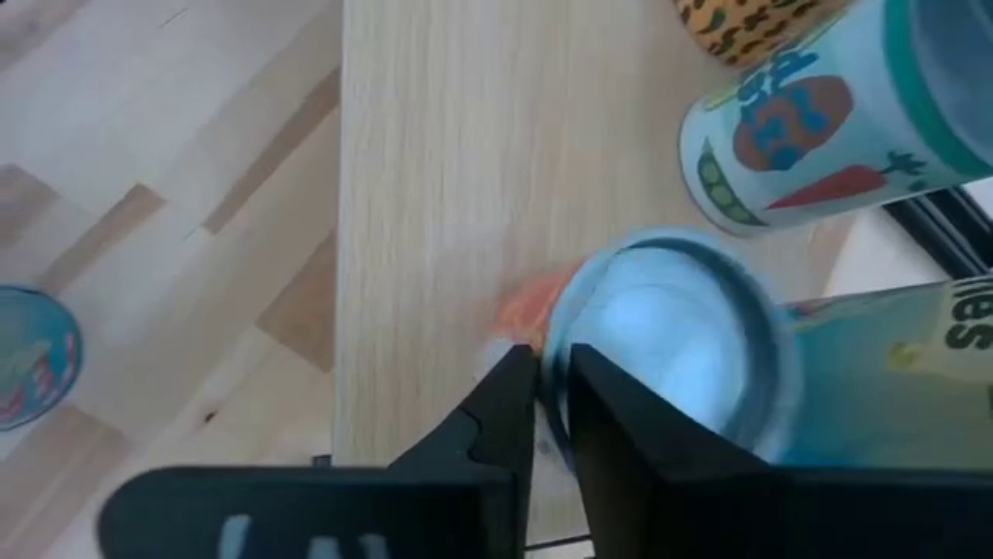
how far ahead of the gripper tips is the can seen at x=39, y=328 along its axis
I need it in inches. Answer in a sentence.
The forward offset of the can seen at x=39, y=328 from the gripper's fingertips along the approach axis is 3.5 in.
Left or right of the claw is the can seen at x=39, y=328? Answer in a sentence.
To grasp the can seen at x=39, y=328, the jaws have to slide left.
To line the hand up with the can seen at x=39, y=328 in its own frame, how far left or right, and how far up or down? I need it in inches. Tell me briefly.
Go 8.0 in to the left and 1.4 in down.
